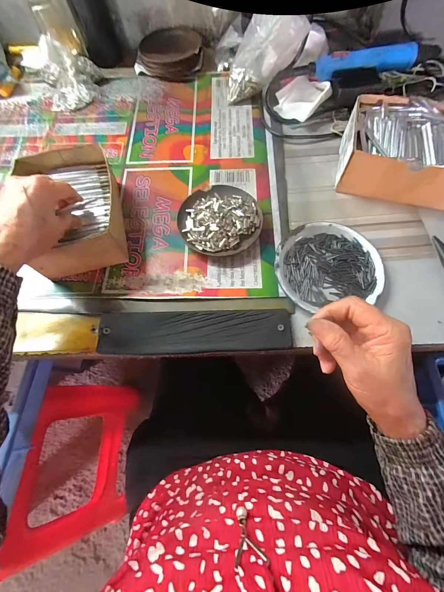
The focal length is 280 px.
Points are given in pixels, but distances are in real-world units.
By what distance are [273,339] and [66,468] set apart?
93.9cm

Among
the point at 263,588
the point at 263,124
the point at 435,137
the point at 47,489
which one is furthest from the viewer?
the point at 47,489

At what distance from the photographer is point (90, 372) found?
3.143ft

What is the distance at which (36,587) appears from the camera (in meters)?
0.744

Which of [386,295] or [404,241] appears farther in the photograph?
[404,241]

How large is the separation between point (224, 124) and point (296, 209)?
0.685 feet

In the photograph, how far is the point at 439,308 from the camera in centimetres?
34.3

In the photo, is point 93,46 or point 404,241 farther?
point 93,46

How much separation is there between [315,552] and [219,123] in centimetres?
56.6

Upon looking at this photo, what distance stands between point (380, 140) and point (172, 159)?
0.304 meters

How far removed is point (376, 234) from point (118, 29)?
620 mm

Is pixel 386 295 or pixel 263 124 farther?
pixel 263 124

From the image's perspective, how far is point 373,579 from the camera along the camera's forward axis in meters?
0.196

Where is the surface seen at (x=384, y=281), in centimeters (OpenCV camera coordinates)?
(20.5, -1.9, 34.8)

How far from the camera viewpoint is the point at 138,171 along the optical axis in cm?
43.6

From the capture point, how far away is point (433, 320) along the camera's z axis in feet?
1.114

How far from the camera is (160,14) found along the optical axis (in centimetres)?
52.0

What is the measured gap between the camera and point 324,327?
24.5 centimetres

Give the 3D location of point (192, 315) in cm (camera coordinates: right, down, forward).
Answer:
(-3.6, 2.4, 33.8)

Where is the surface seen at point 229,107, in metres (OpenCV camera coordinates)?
(0.013, -0.334, 0.489)

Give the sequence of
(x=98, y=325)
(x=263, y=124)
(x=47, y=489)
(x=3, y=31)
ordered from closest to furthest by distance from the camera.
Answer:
(x=98, y=325) < (x=263, y=124) < (x=3, y=31) < (x=47, y=489)

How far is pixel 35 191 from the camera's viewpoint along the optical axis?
0.270 meters

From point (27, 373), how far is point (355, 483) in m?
0.479
